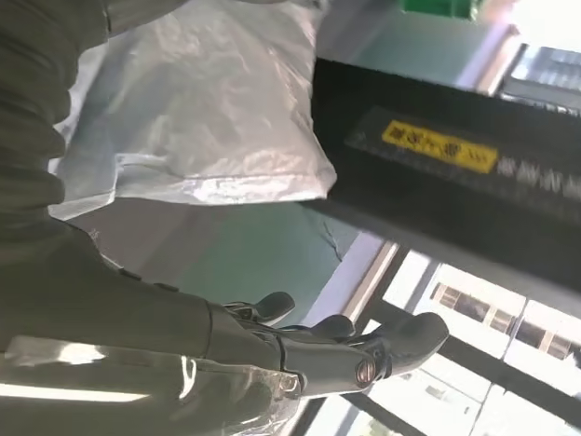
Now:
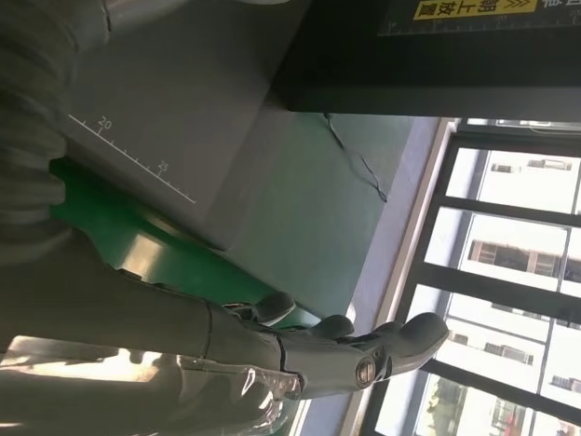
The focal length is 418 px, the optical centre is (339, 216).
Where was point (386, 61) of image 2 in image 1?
[345, 175]
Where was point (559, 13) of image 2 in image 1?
[507, 184]
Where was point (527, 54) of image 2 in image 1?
[469, 215]
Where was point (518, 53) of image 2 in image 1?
[462, 211]
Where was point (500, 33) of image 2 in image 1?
[452, 183]
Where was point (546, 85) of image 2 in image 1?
[477, 253]
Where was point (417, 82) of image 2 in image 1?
[367, 207]
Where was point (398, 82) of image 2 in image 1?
[349, 200]
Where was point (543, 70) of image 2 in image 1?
[479, 237]
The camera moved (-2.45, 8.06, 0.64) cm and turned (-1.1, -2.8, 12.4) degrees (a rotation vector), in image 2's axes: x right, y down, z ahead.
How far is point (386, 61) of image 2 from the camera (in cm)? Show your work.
Same point in image 1: (345, 175)
Lens distortion: small
Without the rotation = (345, 175) rotated by (1.1, 2.8, -12.4) degrees = (355, 164)
Parallax in y = 164 − 61 = 103 px
Pixels from centre = 164 − 216 = -52 px
Depth = (focal length × move down − pixels from centre × move ahead) ÷ parallax = (418 × 8.06 − (-52) × 0.64) ÷ 103 = (3369.08 − (-33.28)) ÷ 103 = 3402.36 ÷ 103 = 33.0 cm
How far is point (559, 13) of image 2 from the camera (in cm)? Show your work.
Same point in image 1: (507, 184)
Lens distortion: small
Without the rotation = (507, 184) rotated by (1.1, 2.8, -12.4) degrees = (519, 137)
Parallax in y = 137 − 13 = 124 px
Pixels from centre = 137 − 216 = -79 px
Depth = (focal length × move down − pixels from centre × move ahead) ÷ parallax = (418 × 8.06 − (-79) × 0.64) ÷ 124 = (3369.08 − (-50.56)) ÷ 124 = 3419.64 ÷ 124 = 27.6 cm
